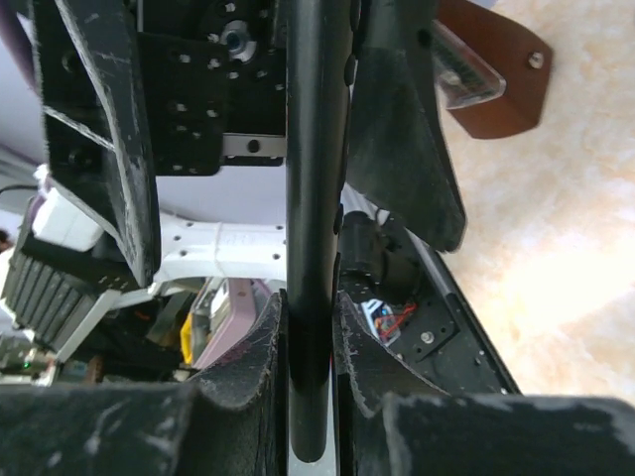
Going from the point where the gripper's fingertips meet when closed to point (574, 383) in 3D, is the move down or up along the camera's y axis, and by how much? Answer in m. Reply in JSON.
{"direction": "down", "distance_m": 0.104}

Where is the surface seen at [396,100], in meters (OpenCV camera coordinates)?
(0.029, -0.050, 0.154)

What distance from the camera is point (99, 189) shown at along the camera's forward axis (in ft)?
0.454

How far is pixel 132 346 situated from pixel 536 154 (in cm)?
300.8

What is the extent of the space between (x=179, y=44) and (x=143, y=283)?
91mm

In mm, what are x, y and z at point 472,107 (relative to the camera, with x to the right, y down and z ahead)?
(175, -147, 477)

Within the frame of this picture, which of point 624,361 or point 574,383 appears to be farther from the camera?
point 574,383

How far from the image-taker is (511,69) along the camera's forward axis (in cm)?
44.7

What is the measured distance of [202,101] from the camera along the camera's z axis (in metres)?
0.160

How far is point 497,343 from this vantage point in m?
0.431

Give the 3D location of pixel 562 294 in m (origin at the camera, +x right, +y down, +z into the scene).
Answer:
(0.229, 0.052, 0.393)

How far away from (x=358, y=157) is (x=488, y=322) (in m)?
0.335

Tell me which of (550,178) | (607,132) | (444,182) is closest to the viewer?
(444,182)

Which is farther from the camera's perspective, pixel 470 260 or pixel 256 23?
pixel 470 260

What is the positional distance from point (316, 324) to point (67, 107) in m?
0.105

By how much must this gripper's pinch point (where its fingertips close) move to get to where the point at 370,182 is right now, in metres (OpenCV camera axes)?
(0.022, -0.044, 0.024)

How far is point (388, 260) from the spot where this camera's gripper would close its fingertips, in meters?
0.368

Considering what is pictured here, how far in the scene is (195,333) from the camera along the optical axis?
0.933 meters

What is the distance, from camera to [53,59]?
132 millimetres

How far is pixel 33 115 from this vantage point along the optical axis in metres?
0.618

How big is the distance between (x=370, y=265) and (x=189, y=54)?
1.104ft

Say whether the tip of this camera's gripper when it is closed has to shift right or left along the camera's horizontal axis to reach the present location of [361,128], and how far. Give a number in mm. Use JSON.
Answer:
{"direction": "right", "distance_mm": 19}

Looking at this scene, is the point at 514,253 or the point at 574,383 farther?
the point at 514,253

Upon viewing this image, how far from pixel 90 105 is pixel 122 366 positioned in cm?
311.9

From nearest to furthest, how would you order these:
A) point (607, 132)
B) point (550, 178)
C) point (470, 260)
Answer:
point (607, 132), point (550, 178), point (470, 260)

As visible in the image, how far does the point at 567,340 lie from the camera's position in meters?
0.376

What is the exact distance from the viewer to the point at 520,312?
421 millimetres
